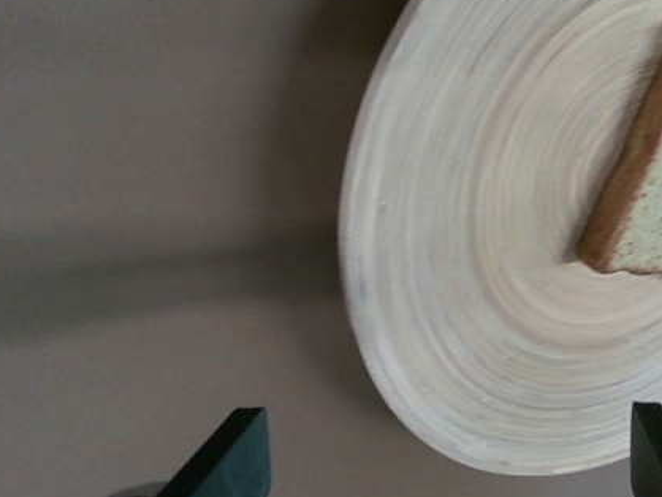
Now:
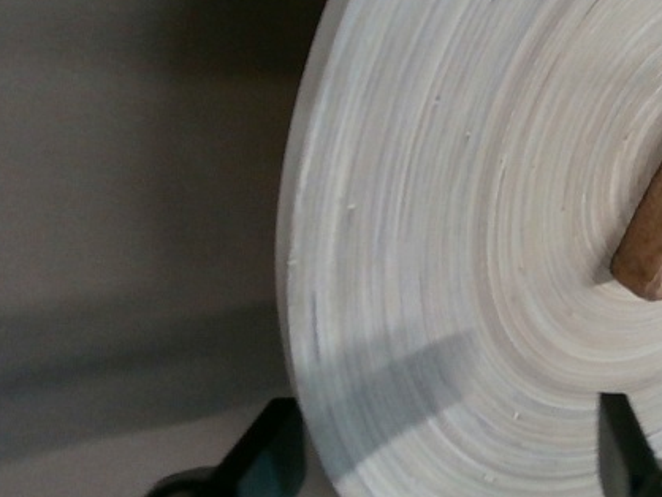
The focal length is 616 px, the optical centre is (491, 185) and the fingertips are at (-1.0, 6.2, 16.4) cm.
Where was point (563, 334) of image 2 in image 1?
[540, 299]
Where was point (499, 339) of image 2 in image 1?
[490, 299]
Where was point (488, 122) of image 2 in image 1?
[472, 149]
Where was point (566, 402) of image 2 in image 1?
[545, 351]
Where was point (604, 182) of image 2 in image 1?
[565, 188]
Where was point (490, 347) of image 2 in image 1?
[482, 304]
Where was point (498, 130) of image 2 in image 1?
[479, 154]
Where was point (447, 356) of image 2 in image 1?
[450, 307]
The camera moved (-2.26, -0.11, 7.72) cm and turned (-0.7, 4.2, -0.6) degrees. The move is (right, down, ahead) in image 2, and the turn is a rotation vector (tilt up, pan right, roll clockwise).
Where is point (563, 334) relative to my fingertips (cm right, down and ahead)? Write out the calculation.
In image 1: (540, 299)
Lens distortion: small
Corrected for the turn = (540, 299) rotated by (0.7, -4.2, 0.6) degrees = (494, 291)
Parallax in x = 494 - 563 = -69 px
Pixels from centre = 494 - 491 = 3 px
Depth = (focal length * move right - pixels from centre * move ahead) / parallax = (616 * (-2.26) - 3 * 7.72) / (-69) = (-1392.16 - 23.16) / (-69) = -1415.32 / (-69) = 20.5 cm
Right of the camera = (x - centre x) * depth / focal length = (563 - 491) * 20.5 / 616 = 2.4 cm
Down from the camera = (y - centre y) * depth / focal length = (334 - 185) * 20.5 / 616 = 5.0 cm
Offset = (right, down, depth) - fingertips = (2.4, 5.0, 20.5) - (-1.0, 6.2, 16.4) = (3.4, -1.2, 4.1) cm
Between the fingers? no
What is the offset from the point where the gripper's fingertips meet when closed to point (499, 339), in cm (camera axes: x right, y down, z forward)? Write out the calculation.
In image 1: (490, 299)
Lens distortion: small
Corrected for the turn = (490, 299) rotated by (0.7, -4.2, 0.6) degrees = (444, 291)
Parallax in x = 444 - 499 = -55 px
Pixels from centre = 444 - 491 = -47 px
Depth = (focal length * move right - pixels from centre * move ahead) / parallax = (616 * (-2.26) - (-47) * 7.72) / (-55) = (-1392.16 - (-362.84)) / (-55) = -1029.32 / (-55) = 18.7 cm
Right of the camera = (x - centre x) * depth / focal length = (499 - 491) * 18.7 / 616 = 0.2 cm
Down from the camera = (y - centre y) * depth / focal length = (339 - 185) * 18.7 / 616 = 4.7 cm
Offset = (right, down, depth) - fingertips = (0.2, 4.7, 18.7) - (-1.0, 6.2, 16.4) = (1.2, -1.5, 2.3) cm
Between the fingers? no
